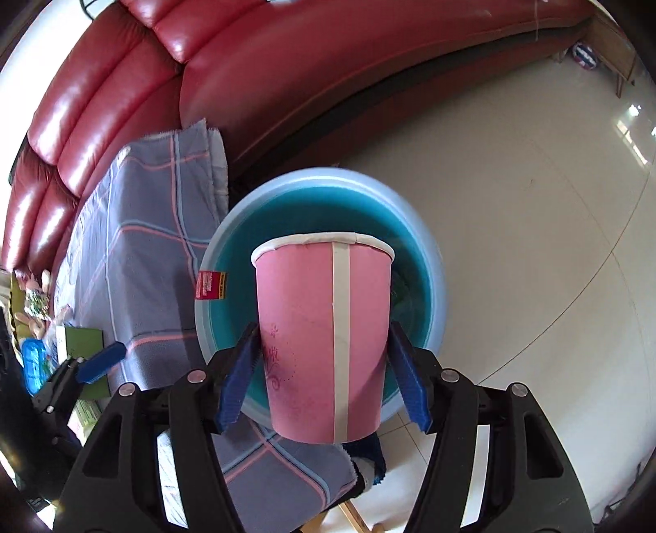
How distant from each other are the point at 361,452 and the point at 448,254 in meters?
0.507

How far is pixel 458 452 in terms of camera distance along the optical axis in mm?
42

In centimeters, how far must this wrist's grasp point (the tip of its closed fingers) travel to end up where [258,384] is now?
14.8

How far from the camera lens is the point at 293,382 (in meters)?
0.092

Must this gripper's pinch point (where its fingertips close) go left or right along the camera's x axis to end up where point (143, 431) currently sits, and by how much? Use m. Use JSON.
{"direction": "left", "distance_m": 0.057}

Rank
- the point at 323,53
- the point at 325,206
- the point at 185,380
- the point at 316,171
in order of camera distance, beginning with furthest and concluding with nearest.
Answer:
1. the point at 323,53
2. the point at 325,206
3. the point at 316,171
4. the point at 185,380

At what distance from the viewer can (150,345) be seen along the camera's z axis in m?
0.200

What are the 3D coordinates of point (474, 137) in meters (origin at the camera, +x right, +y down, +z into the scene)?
(0.447, -0.376, 0.581)

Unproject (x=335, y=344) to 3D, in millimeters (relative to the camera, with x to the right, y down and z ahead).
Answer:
(4, 30, 92)

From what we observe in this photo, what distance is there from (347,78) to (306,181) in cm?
28.1

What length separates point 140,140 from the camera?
0.335m

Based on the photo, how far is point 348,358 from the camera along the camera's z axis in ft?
0.302

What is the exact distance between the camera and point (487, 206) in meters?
0.545

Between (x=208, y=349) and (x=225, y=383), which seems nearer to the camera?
(x=225, y=383)

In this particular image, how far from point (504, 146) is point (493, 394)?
781 millimetres

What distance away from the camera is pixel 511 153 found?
1.750 ft

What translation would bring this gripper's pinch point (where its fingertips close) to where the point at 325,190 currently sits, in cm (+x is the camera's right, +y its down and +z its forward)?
(0.0, -10.5, 9.6)

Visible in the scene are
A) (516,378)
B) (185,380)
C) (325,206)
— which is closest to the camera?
(185,380)

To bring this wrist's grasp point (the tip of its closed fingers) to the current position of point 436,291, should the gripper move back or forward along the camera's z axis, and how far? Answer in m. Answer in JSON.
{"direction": "forward", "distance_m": 0.036}

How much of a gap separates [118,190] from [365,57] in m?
0.463

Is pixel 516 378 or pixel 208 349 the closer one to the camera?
pixel 208 349

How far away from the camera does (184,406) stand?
0.057 meters

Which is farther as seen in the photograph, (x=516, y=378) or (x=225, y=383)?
(x=516, y=378)

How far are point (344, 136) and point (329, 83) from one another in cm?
17.2

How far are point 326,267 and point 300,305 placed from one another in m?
0.018

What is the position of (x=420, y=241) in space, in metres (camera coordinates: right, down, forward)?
(0.071, -0.017, 0.177)

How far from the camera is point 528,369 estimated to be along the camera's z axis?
0.431 metres
